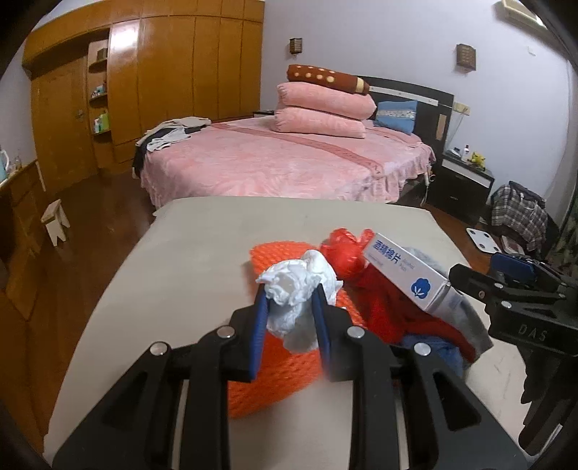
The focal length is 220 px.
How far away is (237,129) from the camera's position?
143.0 centimetres

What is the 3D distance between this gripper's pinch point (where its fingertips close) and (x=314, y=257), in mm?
27

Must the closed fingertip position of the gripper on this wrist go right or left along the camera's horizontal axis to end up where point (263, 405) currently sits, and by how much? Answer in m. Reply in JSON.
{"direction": "left", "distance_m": 0.022}

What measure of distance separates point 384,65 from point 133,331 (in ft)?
8.751

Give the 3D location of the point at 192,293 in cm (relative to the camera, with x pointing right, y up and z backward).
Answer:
(-11.8, -6.6, -24.3)

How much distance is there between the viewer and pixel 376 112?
5.942 ft

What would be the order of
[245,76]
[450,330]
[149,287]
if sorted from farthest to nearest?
1. [245,76]
2. [149,287]
3. [450,330]

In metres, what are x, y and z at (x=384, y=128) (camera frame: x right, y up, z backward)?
(0.820, 0.952, -1.658)

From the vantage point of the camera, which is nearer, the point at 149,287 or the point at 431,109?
the point at 149,287

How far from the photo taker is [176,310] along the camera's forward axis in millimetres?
221

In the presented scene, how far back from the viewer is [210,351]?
0.065 m

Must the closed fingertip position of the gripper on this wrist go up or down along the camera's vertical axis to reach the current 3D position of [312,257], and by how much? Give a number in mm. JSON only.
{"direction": "up", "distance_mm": 23}

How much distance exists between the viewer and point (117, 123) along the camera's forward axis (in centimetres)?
181.7

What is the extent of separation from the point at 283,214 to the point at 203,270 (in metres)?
0.182

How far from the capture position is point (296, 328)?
0.117 metres

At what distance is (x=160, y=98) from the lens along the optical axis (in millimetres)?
2068

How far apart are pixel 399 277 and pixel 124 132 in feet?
10.184

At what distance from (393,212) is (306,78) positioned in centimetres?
117.3

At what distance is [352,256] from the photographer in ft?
0.833

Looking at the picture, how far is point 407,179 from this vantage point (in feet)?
3.985

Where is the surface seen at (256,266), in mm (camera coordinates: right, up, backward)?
(-41, -34, -259)

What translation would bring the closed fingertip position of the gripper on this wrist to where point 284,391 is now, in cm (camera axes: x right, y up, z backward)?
(-0.5, -8.6, -1.4)

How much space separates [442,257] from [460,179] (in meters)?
1.607

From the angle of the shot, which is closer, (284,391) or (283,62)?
(284,391)

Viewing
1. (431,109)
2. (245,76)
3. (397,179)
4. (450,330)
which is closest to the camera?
(450,330)

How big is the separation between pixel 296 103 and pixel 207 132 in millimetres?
642
